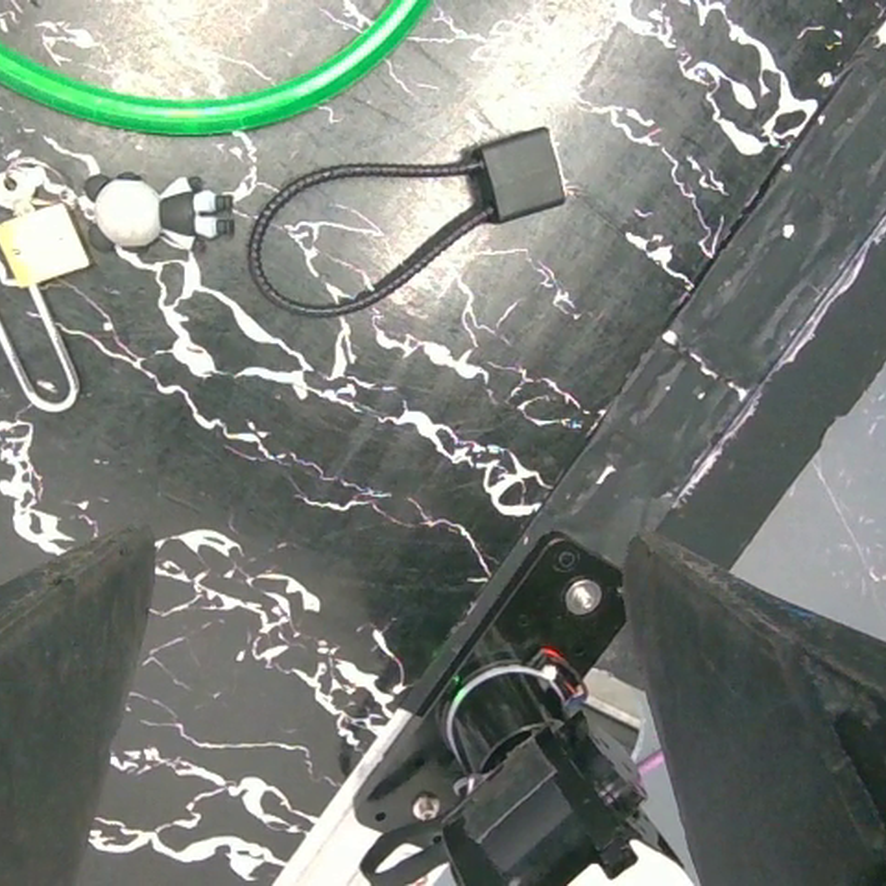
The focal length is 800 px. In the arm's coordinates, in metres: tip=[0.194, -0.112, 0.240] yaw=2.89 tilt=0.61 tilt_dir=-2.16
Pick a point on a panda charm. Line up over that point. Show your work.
Panda charm: pixel (179, 216)
Where the gripper would land: (280, 342)
Error right in the picture ≈ -0.039 m
Error up in the picture ≈ 0.055 m
Picture right, in the arm's axes = (cos(yaw), sin(yaw)) = (cos(2.89), sin(2.89)) = (-0.969, 0.249)
Picture up, in the arm's axes = (-sin(yaw), cos(yaw)) = (-0.249, -0.969)
Move = error right × picture right + error up × picture up = -0.039 × (-0.969, 0.249) + 0.055 × (-0.249, -0.969) = (0.024, -0.063) m
Target = tip + move = (0.194, -0.112) + (0.024, -0.063) = (0.218, -0.175) m
Length of the move = √(0.024² + (-0.063)²) = 0.067 m
Already lined up (within 0.02 m)? 0.067 ≥ 0.02, so no
